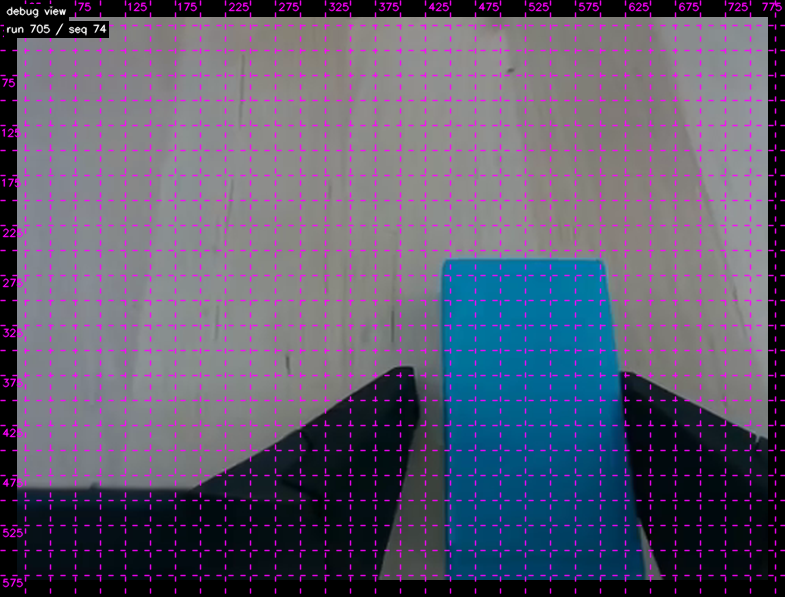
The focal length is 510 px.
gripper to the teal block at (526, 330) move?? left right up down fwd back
Right: 1 mm; up: 20 mm; back: 14 mm.
